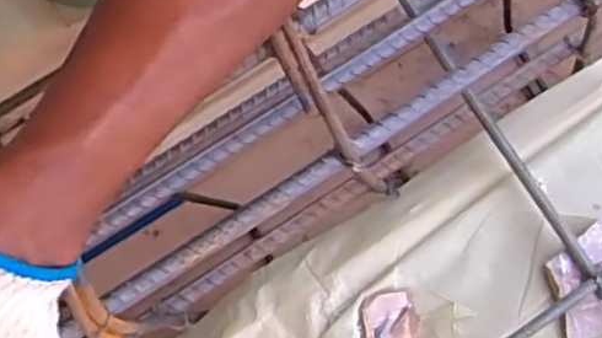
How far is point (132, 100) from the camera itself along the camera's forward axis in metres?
0.335

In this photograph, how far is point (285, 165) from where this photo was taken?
2.205 feet

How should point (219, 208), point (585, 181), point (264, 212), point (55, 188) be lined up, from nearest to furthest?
point (55, 188) → point (264, 212) → point (585, 181) → point (219, 208)

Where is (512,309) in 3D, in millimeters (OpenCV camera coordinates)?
(116, 77, 411)

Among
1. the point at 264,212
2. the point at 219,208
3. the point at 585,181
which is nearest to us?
the point at 264,212

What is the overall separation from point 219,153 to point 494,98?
16.2 centimetres

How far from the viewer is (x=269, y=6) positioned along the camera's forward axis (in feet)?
1.109

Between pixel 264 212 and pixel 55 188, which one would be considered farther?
pixel 264 212

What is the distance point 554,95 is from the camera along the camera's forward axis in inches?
17.47

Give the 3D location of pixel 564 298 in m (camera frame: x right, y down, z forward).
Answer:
(0.138, 0.068, 0.392)

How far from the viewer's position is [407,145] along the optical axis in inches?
17.62

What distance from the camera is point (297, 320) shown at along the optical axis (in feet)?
1.409

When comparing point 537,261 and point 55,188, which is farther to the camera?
point 537,261

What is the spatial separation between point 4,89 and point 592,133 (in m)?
0.334

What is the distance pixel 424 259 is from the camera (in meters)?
0.426

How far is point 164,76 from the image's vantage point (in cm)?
33.7

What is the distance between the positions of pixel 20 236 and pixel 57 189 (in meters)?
0.026

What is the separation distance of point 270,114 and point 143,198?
7.8cm

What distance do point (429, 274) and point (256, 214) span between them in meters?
0.106

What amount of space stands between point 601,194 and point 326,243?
16.0 centimetres

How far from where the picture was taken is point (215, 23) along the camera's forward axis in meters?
0.333

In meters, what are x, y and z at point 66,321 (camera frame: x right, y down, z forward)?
(-0.111, 0.074, 0.383)

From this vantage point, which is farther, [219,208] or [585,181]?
[219,208]
